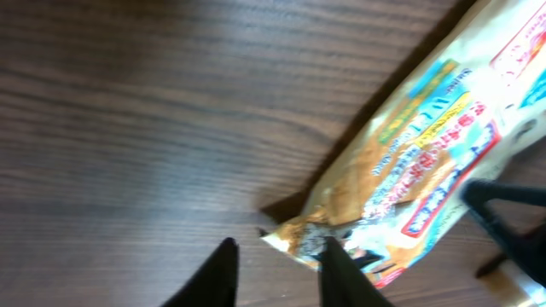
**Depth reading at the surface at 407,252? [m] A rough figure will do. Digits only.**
0.18

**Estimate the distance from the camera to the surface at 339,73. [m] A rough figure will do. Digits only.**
0.15

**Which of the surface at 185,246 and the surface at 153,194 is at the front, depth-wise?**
surface at 153,194

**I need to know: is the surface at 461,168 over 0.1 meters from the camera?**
Yes.

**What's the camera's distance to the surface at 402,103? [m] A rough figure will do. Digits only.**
0.14

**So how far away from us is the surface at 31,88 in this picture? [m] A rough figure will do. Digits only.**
0.12

